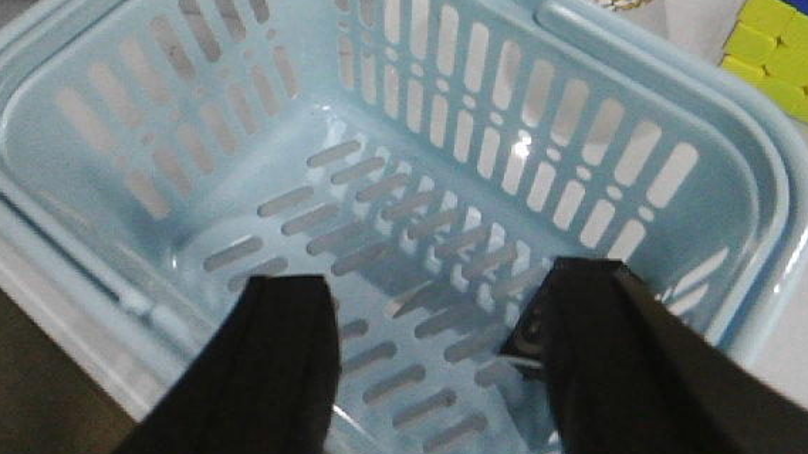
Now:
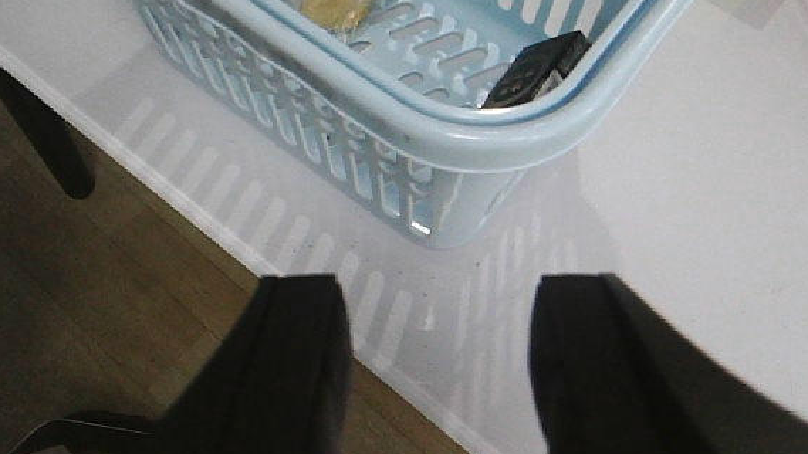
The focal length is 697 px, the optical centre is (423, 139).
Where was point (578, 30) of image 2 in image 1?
[619, 256]
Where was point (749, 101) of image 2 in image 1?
out of view
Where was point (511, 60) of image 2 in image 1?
[545, 266]
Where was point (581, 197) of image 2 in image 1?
hidden
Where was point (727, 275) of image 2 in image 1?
out of view
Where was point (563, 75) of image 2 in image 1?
hidden
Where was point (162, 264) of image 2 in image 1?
hidden
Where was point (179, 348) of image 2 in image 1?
hidden
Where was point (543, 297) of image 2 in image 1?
on the gripper
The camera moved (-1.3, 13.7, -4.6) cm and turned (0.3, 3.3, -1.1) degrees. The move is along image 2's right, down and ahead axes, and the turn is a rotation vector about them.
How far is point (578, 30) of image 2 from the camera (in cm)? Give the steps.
In image 1: (619, 256)
Lens distortion: small
Without the rotation = (619, 256) rotated by (-0.3, -3.3, 1.1) degrees = (574, 261)
Parallax in y = 261 − 30 = 231 px
Pixels from centre = 261 − 139 = 122 px
Depth = (focal length × move down − pixels from centre × move ahead) / parallax = (697 × 13.7 − 122 × (-4.6)) / 231 = (9548.9 − (-561.2)) / 231 = 10110.1 / 231 = 43.8 cm
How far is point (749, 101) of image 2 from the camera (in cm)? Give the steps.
In image 1: out of view, so can't triangulate
Estimated depth ≈ 48.9 cm
